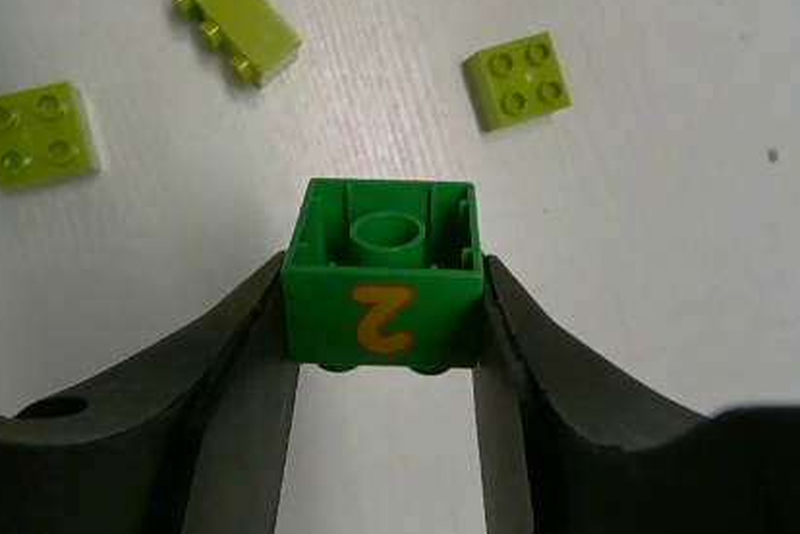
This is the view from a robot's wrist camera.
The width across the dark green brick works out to 32 millimetres.
